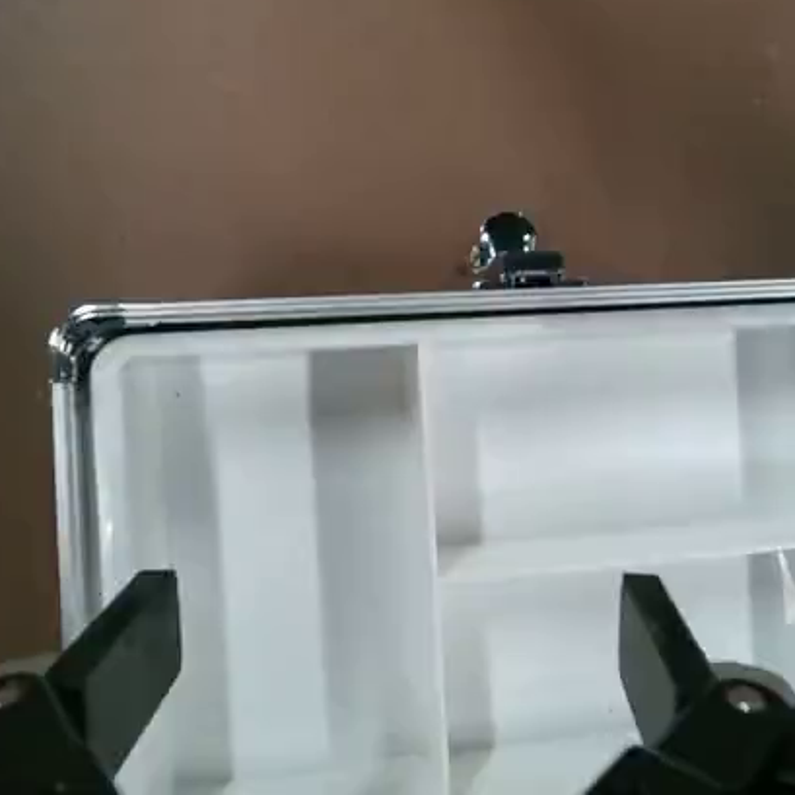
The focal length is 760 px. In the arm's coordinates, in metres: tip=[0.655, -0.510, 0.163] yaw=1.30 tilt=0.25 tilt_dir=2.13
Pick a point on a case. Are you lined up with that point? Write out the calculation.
Case: pixel (399, 494)
Spot straight below the gripper: (378, 514)
Error right in the image ≈ 0.007 m
Error up in the image ≈ 0.006 m
Image right, in the arm's axes = (cos(yaw), sin(yaw)) = (cos(1.30), sin(1.30)) = (0.267, 0.964)
Image up, in the arm's axes = (-sin(yaw), cos(yaw)) = (-0.964, 0.267)
Move = error right × image right + error up × image up = 0.007 × (0.267, 0.964) + 0.006 × (-0.964, 0.267) = (-0.004, 0.008) m
New position = tip + move = (0.655, -0.510) + (-0.004, 0.008) = (0.651, -0.502) m
Length of the move = √((-0.004)² + 0.008²) = 0.009 m
Lined up (within 0.02 m)? 0.009 < 0.02, so yes
